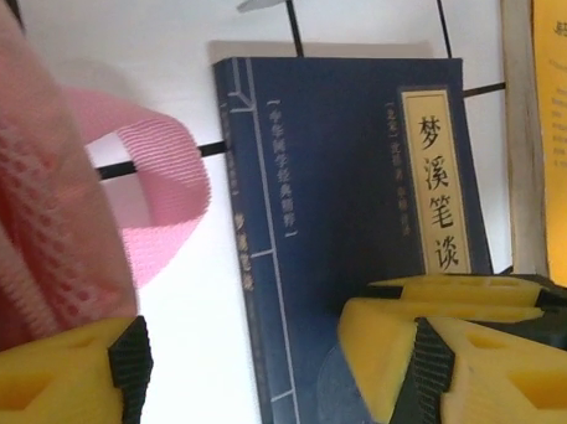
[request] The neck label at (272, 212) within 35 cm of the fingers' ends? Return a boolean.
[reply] no neck label in this image
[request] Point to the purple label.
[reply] no purple label visible
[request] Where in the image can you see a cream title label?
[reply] (428, 177)
